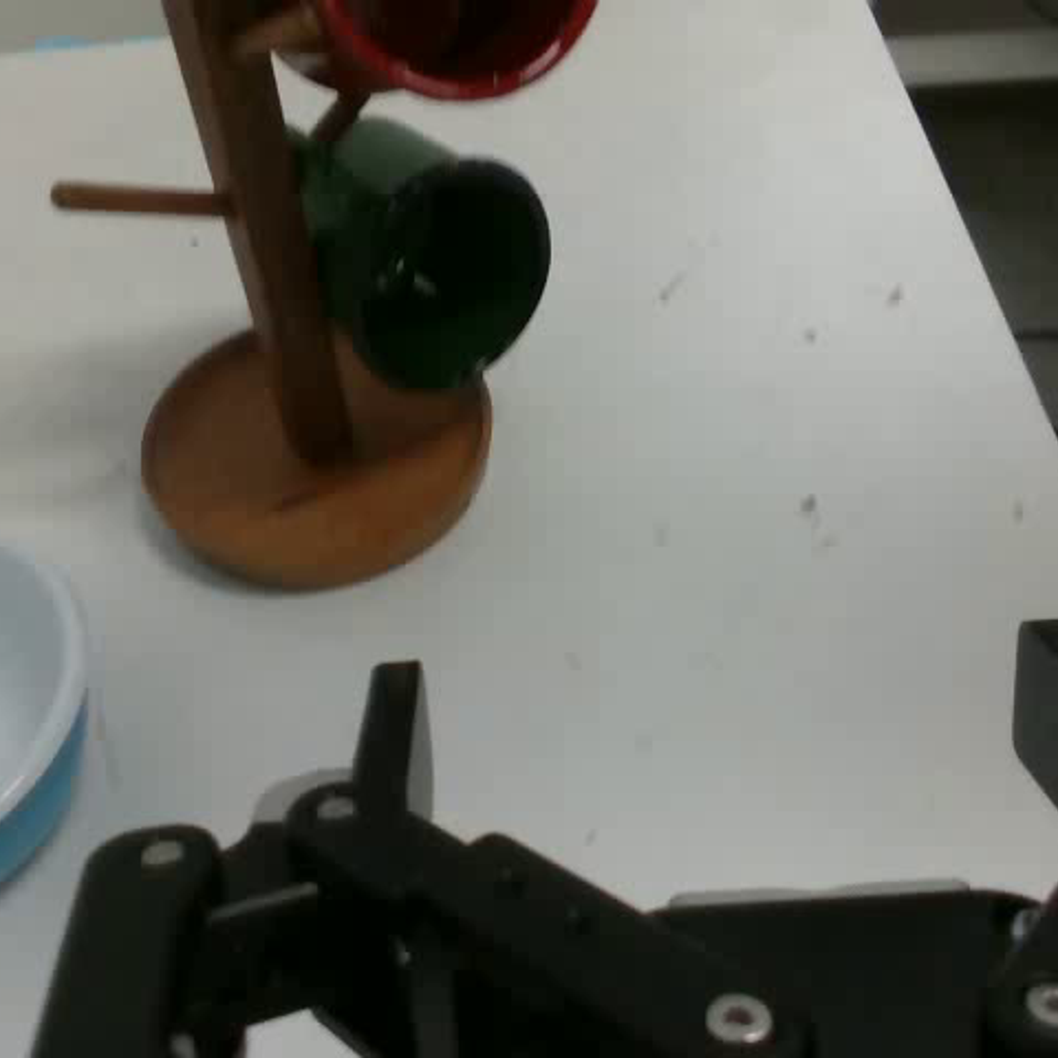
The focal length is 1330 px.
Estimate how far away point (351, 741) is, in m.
0.475
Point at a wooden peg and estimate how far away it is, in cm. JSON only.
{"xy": [270, 34], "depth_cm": 39.1}
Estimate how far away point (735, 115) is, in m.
0.708
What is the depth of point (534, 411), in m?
0.579
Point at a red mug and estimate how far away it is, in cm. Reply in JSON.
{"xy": [441, 49], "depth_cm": 43.6}
